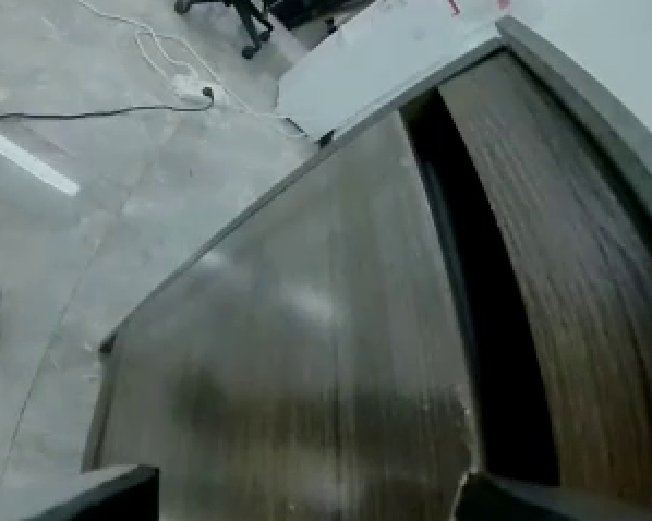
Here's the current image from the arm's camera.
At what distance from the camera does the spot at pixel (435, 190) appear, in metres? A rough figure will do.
0.17 m.

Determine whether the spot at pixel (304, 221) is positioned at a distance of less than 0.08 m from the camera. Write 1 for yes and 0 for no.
0

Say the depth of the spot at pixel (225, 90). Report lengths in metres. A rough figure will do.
1.30 m.

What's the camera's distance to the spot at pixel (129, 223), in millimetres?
749 mm.

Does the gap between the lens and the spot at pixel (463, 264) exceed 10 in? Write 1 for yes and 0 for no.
0

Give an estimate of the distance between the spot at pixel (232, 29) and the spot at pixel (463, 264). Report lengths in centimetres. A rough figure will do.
196 cm.

